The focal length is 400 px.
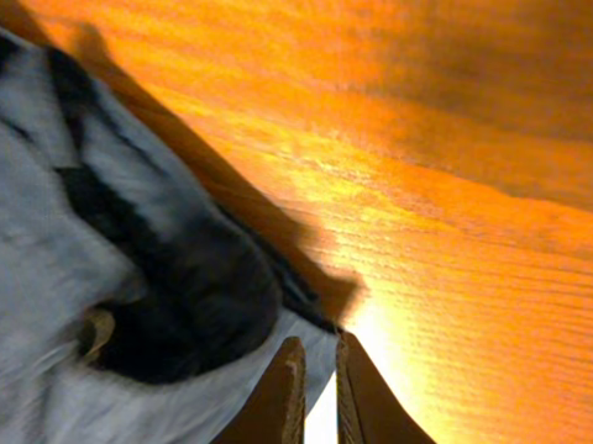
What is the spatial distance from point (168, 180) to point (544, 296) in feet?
0.566

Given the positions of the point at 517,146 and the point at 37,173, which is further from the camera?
the point at 37,173

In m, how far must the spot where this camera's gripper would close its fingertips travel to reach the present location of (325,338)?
0.080

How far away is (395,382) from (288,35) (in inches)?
6.44

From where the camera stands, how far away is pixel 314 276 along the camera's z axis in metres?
0.184

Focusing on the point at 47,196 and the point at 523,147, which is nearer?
the point at 523,147

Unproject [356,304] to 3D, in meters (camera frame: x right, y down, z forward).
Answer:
(0.028, 0.038, 0.183)

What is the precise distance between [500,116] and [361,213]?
70 mm

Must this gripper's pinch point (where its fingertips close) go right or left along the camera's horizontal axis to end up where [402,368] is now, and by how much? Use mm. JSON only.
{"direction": "right", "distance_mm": 44}

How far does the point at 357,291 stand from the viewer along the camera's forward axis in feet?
0.596

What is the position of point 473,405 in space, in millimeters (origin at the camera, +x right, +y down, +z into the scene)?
(82, 85, 179)

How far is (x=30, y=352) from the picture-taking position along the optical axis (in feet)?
0.633

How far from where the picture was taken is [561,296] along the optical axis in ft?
0.544

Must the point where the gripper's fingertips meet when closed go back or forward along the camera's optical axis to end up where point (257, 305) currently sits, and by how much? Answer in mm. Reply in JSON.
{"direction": "forward", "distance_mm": 79}

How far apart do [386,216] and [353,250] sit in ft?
0.069

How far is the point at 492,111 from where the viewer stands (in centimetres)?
16.0

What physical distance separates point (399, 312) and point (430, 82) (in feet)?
0.332

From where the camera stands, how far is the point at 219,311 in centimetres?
18.2

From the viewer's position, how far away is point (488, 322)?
173 millimetres

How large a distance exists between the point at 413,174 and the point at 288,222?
5.9 cm

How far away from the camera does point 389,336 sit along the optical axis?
18.2 centimetres

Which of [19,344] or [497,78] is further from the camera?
[19,344]

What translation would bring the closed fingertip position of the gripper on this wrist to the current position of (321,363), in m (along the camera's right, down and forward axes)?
(0.006, 0.027, 0.080)

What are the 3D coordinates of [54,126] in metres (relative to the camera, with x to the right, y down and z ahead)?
(-0.108, -0.043, 0.184)

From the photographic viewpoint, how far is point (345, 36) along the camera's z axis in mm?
167
